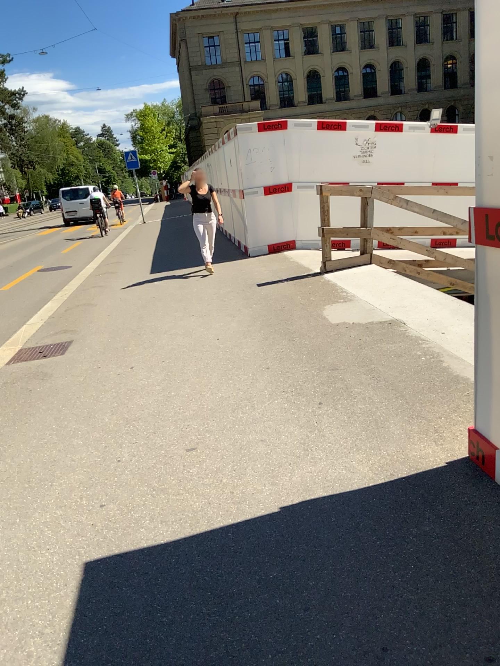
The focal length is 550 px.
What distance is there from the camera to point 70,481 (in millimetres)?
2768

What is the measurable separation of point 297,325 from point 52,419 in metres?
2.18

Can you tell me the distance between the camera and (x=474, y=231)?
218cm

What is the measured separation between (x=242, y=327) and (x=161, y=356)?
0.84m

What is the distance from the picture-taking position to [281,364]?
13.0 feet

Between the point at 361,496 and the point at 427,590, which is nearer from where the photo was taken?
the point at 427,590

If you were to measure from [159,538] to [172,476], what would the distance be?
48 centimetres

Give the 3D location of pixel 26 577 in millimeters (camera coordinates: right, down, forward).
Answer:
(-858, 941, 2115)

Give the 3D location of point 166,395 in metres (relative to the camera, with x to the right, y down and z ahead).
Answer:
(-0.56, 0.43, 3.68)

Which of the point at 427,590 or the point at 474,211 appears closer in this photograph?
the point at 427,590

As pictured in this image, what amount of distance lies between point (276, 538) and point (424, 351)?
2146 millimetres

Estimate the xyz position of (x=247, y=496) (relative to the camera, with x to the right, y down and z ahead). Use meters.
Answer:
(-0.02, 0.73, 2.44)

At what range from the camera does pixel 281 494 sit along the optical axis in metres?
2.43

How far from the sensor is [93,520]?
2.42 metres

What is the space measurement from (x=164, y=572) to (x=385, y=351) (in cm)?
241

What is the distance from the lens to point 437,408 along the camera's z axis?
3020 mm

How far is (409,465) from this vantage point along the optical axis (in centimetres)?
252

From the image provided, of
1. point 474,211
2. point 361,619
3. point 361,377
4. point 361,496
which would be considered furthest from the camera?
point 361,377

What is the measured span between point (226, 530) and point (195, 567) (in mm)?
224

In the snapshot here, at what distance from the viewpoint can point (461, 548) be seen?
1.96 metres

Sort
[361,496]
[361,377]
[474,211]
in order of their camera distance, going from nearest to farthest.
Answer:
[474,211], [361,496], [361,377]

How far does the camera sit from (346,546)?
80.6 inches
